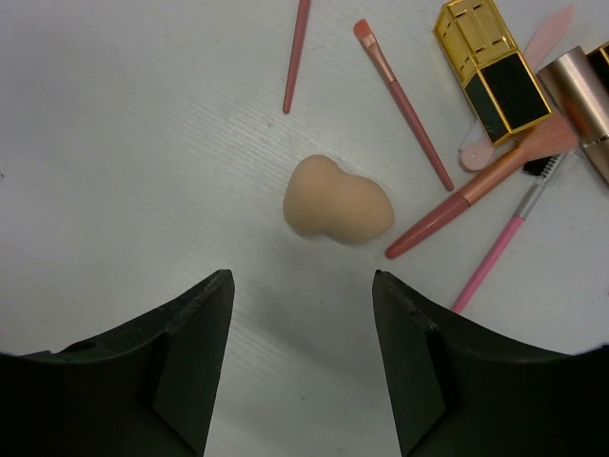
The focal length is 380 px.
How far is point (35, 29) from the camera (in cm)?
20.5
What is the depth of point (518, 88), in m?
0.177
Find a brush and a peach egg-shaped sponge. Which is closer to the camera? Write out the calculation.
Brush: pixel (363, 30), depth ≈ 20.2 cm
Peach egg-shaped sponge: pixel (341, 205), depth ≈ 17.1 cm
Depths: 17.1 < 20.2
Closer to the camera: peach egg-shaped sponge
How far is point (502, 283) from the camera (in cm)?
20.3
